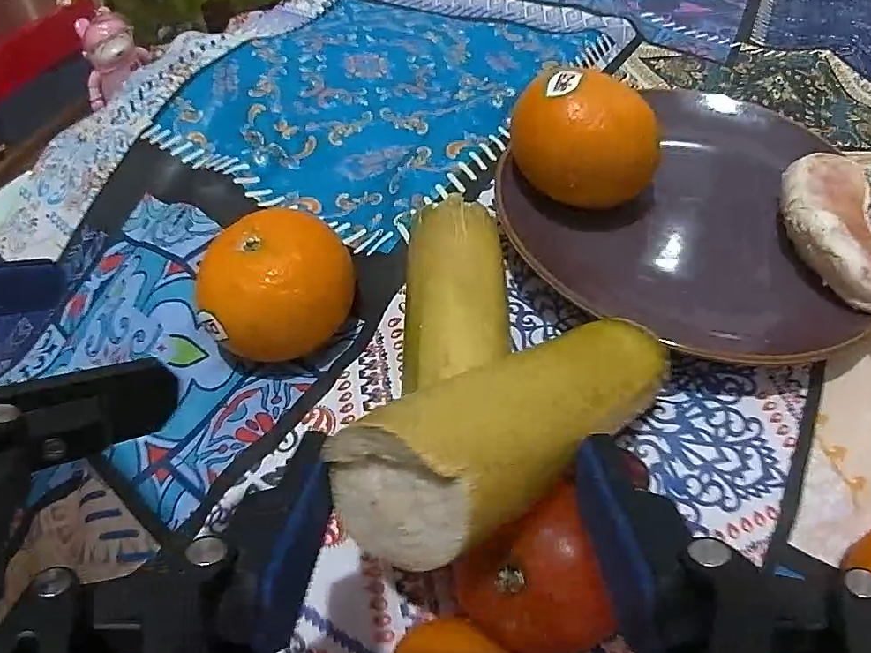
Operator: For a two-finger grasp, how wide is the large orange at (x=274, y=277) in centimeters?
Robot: 5.4 cm
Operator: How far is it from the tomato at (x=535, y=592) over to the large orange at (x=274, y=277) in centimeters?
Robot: 13.1 cm
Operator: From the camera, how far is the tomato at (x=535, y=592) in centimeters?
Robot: 11.0 cm
